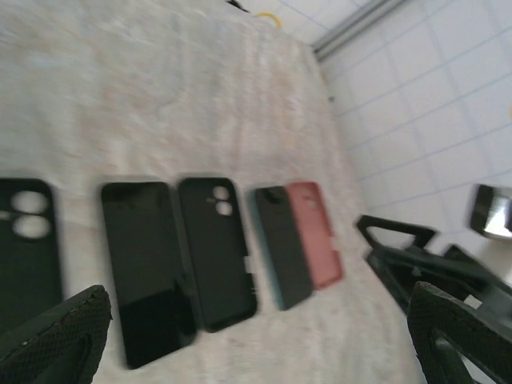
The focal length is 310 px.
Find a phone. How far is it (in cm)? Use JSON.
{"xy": [141, 216], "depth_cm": 26.6}
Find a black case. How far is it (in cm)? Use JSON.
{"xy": [285, 256], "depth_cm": 37.8}
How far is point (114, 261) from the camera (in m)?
0.241
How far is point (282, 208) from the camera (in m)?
0.400
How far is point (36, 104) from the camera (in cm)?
24.4
